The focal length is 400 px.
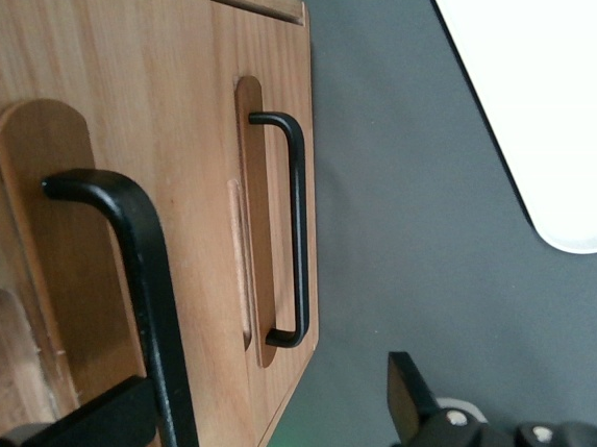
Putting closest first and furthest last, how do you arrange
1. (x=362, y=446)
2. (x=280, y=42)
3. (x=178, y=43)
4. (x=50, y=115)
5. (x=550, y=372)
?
(x=50, y=115) → (x=178, y=43) → (x=280, y=42) → (x=550, y=372) → (x=362, y=446)

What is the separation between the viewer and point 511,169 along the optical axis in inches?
12.81

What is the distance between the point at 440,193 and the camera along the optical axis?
355 millimetres

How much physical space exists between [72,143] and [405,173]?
28.5 cm

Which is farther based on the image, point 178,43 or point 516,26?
point 516,26

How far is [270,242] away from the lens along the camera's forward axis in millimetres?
294

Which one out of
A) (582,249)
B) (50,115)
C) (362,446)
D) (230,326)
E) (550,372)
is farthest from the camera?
(362,446)

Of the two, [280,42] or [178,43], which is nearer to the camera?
[178,43]

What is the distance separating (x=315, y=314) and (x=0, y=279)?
34.2 centimetres

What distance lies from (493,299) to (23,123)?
37.8 centimetres

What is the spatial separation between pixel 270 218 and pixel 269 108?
7.7 cm

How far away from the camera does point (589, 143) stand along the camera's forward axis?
0.301 m

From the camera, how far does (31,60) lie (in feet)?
0.392

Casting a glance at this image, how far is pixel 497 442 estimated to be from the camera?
0.096m

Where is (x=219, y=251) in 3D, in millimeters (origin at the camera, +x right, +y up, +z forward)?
(-46, -16, 230)

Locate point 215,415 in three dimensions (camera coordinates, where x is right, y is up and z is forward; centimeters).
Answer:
(-5.0, -11.5, 23.9)

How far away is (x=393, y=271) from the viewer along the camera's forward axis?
398 millimetres

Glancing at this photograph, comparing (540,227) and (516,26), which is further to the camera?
(540,227)

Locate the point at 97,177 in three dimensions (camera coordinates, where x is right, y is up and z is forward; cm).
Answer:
(-6.2, 1.4, 12.1)

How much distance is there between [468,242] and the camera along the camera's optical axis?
36.1 centimetres

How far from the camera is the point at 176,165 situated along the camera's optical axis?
0.617ft

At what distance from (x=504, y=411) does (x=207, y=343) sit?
0.338 m

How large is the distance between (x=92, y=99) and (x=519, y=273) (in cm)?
35.4
